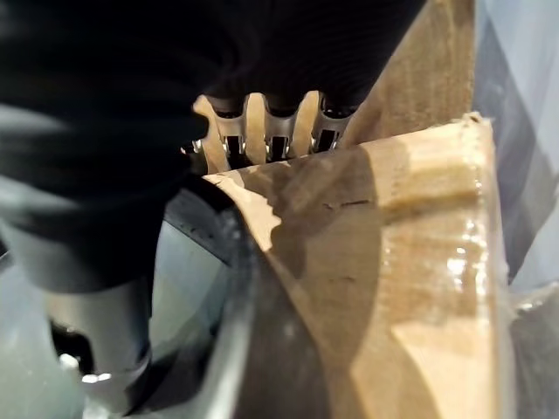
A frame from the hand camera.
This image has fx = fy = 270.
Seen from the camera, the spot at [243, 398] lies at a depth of 7 cm.
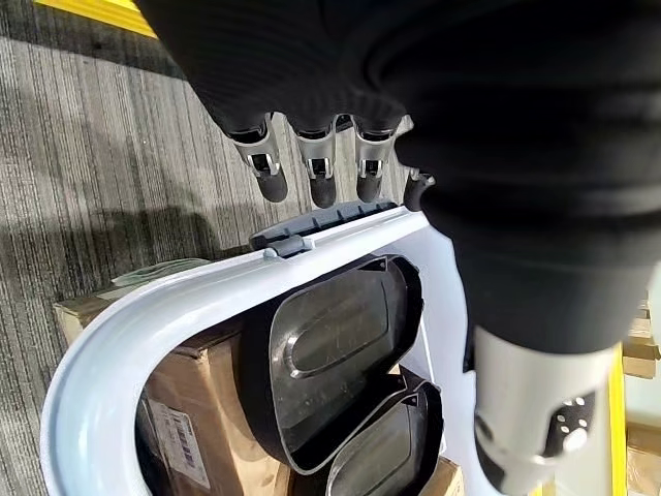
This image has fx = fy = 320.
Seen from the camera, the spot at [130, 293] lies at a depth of 13 cm.
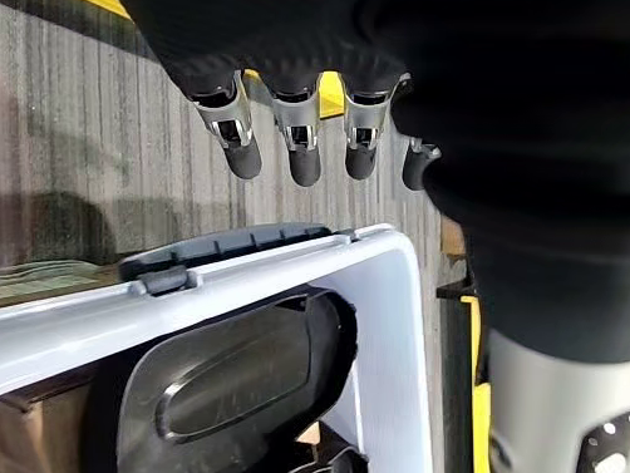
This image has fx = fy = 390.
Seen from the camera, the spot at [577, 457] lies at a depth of 6 cm.
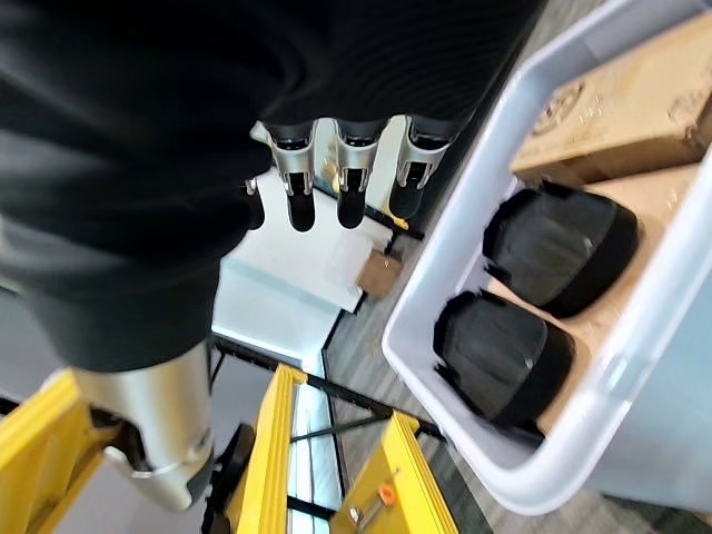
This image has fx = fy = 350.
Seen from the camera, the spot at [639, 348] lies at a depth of 22 cm.
